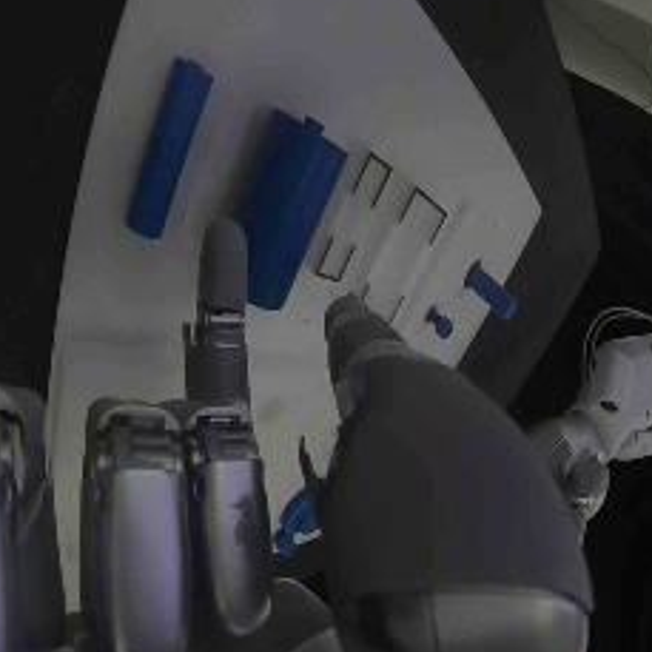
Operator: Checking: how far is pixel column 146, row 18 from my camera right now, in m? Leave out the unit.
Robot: 0.102
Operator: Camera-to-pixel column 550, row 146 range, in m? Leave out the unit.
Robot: 0.322
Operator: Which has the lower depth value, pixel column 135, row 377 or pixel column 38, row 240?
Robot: pixel column 38, row 240
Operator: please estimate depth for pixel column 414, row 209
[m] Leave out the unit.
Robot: 0.206
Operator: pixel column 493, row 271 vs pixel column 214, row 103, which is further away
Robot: pixel column 493, row 271
